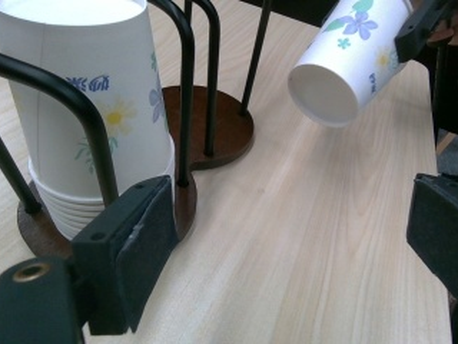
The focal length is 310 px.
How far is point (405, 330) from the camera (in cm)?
19.2
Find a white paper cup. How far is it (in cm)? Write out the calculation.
Position in the image: (347, 66)
Edge pixels: (319, 32), (388, 79)
Size in the image = √((388 − 319)² + (79 − 32)²) = 83 px
Actual size ≈ 5.4 cm
Distance from the camera = focal length × actual size / size in the image = 310 × 5.4 / 83 = 20.2 cm
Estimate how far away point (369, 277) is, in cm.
21.3
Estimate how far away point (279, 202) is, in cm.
24.4
